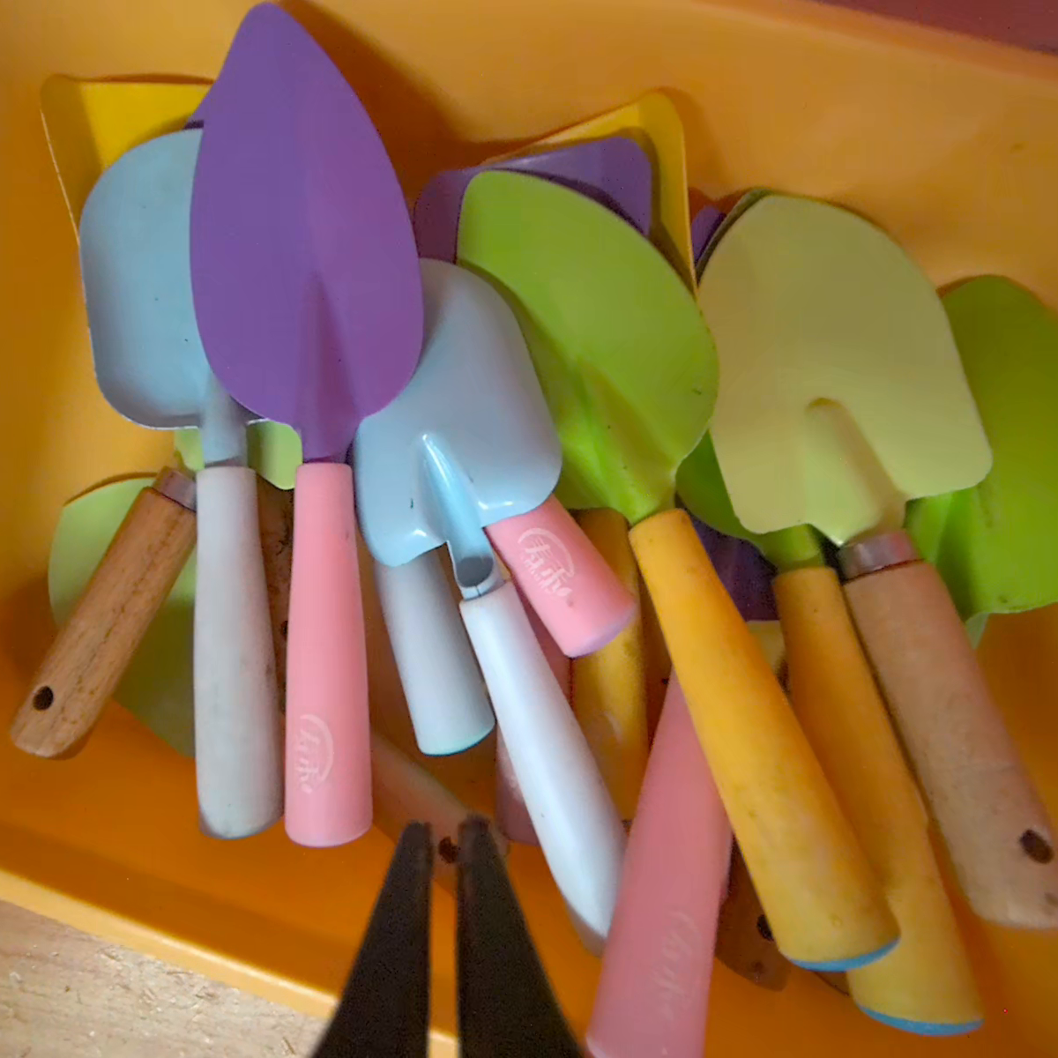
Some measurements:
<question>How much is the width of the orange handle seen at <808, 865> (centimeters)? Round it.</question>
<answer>2</answer>
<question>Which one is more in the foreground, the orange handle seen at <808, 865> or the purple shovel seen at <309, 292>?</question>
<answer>orange handle</answer>
